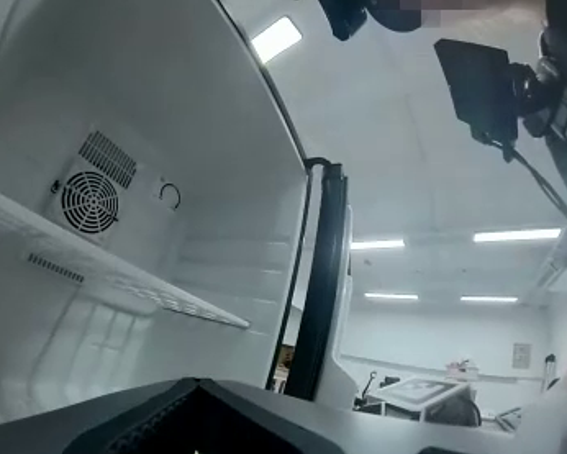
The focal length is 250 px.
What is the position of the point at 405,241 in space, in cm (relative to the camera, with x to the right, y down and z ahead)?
(230.7, 23.5, 481.4)

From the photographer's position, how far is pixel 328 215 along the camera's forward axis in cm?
36.9

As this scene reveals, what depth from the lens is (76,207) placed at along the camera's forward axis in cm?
22.9

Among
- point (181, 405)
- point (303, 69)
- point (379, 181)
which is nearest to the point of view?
point (181, 405)

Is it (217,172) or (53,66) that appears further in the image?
(217,172)

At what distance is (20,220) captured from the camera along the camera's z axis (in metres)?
0.078

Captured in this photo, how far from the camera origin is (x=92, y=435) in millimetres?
40

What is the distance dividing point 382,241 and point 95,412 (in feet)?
16.462

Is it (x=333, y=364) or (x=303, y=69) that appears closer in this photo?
(x=333, y=364)

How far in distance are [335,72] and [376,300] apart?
17.694 feet

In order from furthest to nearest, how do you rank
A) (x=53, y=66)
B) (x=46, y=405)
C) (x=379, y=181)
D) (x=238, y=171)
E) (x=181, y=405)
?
(x=379, y=181), (x=238, y=171), (x=53, y=66), (x=46, y=405), (x=181, y=405)

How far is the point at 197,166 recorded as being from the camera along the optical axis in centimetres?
38.1

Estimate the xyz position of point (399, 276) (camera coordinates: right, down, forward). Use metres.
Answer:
(2.690, 1.055, 5.818)

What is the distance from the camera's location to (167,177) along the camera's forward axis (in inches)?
15.30

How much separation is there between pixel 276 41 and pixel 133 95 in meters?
1.811

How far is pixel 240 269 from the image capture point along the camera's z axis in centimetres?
33.9

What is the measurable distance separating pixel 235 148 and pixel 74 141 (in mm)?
219

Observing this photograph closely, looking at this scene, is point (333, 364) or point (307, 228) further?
point (307, 228)

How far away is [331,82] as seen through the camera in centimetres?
268.8

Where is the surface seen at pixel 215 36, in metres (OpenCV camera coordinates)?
(-0.052, -0.191, 0.215)

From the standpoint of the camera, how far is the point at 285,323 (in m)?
0.300

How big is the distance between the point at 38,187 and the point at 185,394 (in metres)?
0.282

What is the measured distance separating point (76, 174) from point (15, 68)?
14.9 cm
